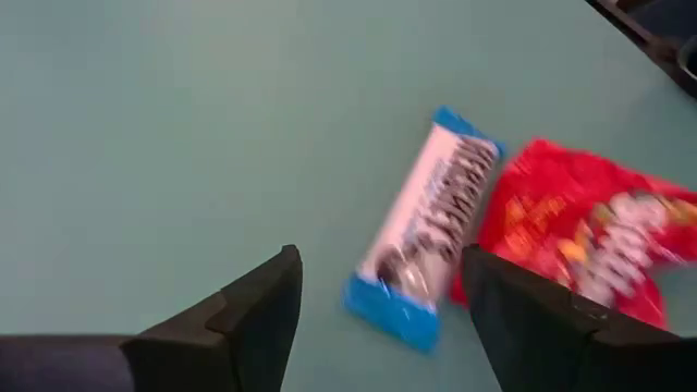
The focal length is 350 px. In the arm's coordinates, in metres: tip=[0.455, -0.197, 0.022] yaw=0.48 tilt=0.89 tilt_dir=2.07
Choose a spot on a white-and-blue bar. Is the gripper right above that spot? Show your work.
White-and-blue bar: at (429, 222)
Where the gripper would land: (382, 272)
Error right in the image ≈ 0.017 m
Error up in the image ≈ 0.017 m
Image right, in the arm's axes = (cos(yaw), sin(yaw)) = (cos(0.48), sin(0.48)) = (0.887, 0.462)
Image up, in the arm's axes = (-sin(yaw), cos(yaw)) = (-0.462, 0.887)
Move = error right × image right + error up × image up = 0.017 × (0.887, 0.462) + 0.017 × (-0.462, 0.887) = (0.007, 0.023) m
New position = tip + move = (0.455, -0.197) + (0.007, 0.023) = (0.462, -0.174) m
Length of the move = √(0.007² + 0.023²) = 0.024 m
Lined up (within 0.02 m)? 0.024 ≥ 0.02, so no
